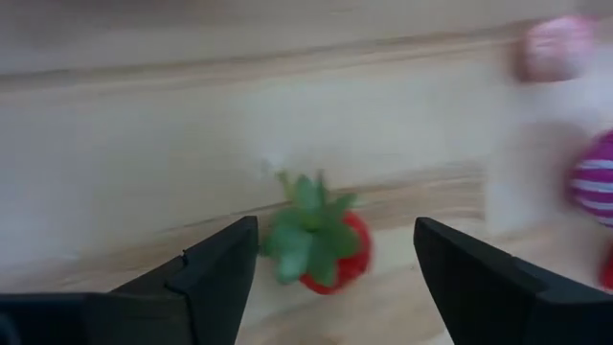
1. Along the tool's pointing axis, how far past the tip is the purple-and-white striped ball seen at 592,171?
approximately 0.051 m
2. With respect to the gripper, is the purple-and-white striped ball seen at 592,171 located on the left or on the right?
right
